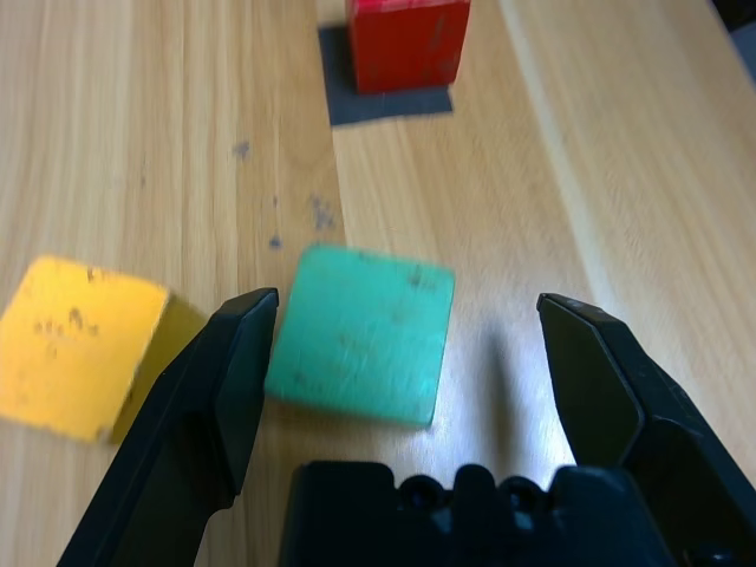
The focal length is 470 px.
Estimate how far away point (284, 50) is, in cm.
19.6
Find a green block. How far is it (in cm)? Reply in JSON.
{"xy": [358, 351], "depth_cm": 11.0}
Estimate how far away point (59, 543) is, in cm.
12.9
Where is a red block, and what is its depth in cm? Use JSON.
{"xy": [408, 41], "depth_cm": 16.5}
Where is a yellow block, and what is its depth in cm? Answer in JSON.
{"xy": [90, 336], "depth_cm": 11.2}
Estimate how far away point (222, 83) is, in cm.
19.0
